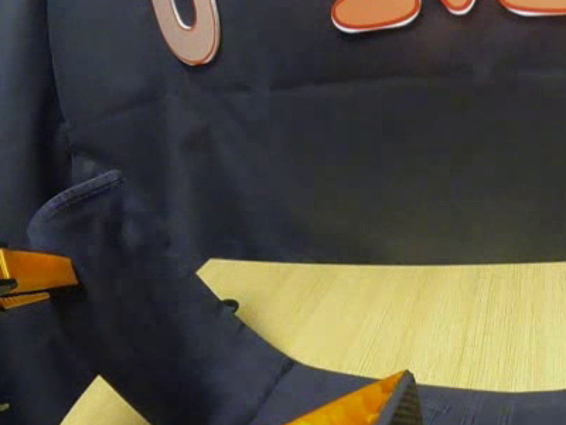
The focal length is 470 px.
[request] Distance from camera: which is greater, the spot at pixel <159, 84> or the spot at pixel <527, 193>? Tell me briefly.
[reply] It's the spot at pixel <159, 84>.
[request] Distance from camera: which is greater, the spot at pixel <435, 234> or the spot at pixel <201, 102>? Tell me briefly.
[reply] It's the spot at pixel <201, 102>.
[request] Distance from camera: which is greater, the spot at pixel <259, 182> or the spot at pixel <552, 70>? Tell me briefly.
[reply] It's the spot at pixel <259, 182>.
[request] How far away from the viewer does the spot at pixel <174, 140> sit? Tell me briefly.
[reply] I'd say 84.5 cm.
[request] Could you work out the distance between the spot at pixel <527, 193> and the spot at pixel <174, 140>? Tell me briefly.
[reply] That's roughly 63.2 cm.
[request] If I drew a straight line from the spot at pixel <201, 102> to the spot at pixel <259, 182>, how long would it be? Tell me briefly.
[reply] I get 18.4 cm.
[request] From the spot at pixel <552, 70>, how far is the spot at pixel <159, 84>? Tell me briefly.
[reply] ~65.9 cm
